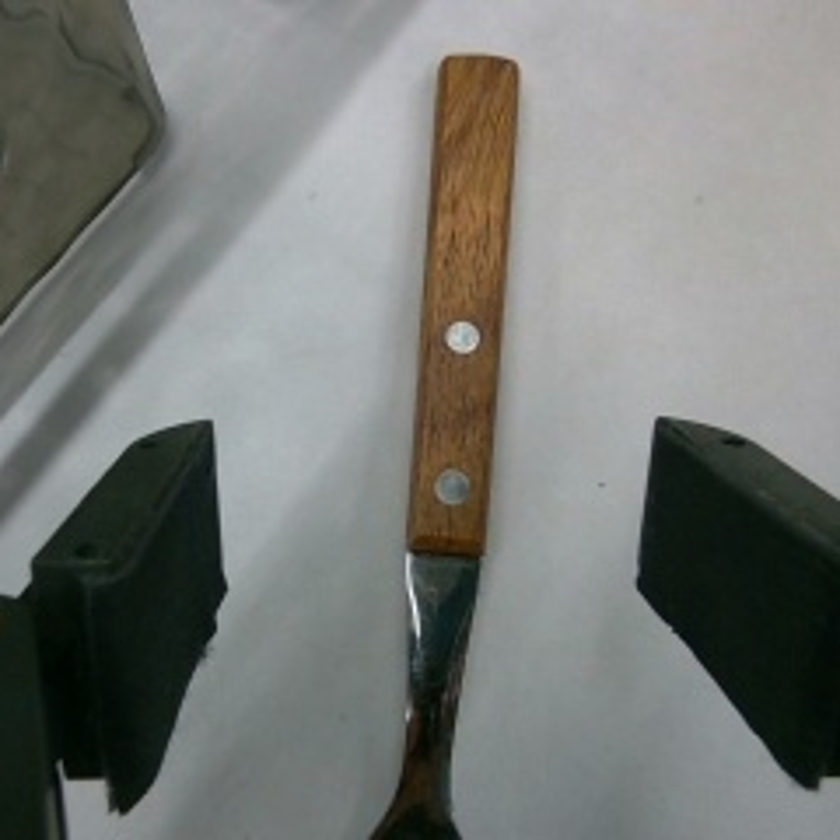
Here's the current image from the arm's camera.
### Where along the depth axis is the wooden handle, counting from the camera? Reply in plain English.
In this image, the depth of the wooden handle is roughly 5.4 in.

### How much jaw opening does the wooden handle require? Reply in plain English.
The width across the wooden handle works out to 0.5 in.

